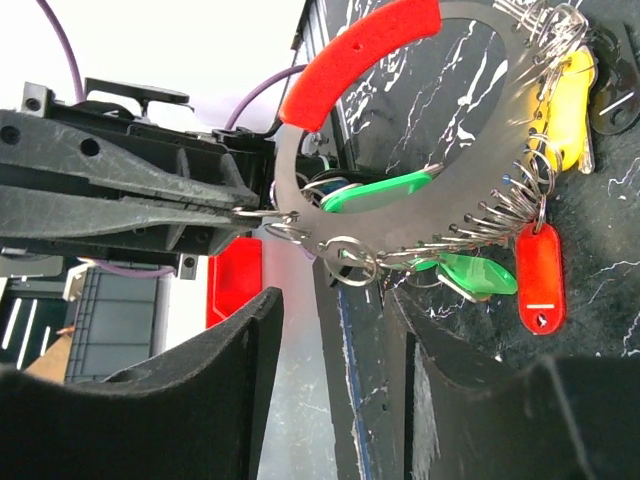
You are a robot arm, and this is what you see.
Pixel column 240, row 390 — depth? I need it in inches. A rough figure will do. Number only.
4
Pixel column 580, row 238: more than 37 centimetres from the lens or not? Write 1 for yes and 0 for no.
0
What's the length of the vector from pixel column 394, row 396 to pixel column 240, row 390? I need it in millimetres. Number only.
45
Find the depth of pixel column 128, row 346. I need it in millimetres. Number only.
2128
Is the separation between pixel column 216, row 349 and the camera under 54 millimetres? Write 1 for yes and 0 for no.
0
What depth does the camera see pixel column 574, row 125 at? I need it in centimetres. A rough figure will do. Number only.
17
